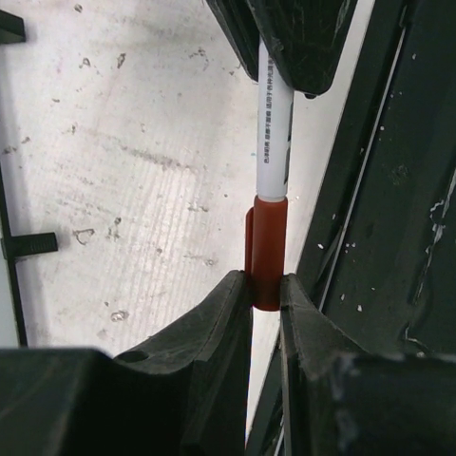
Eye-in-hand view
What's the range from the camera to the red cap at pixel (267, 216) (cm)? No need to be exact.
Maybe 13 cm.
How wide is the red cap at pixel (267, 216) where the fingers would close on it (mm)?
Maybe 14 mm.
